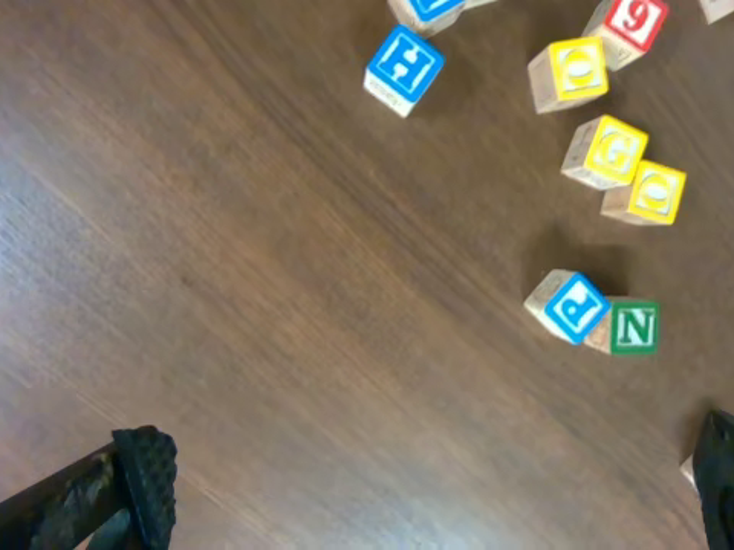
If this photo were flipped upside down, would the yellow-bordered cube at column 644, row 203 appear above the red-lettered cube at column 630, row 37?
yes
Treating the image as a 2D array with row 0 at the bottom, is the red-lettered cube at column 630, row 37 in a lower-numbered row than the yellow-bordered cube at column 644, row 203?
no
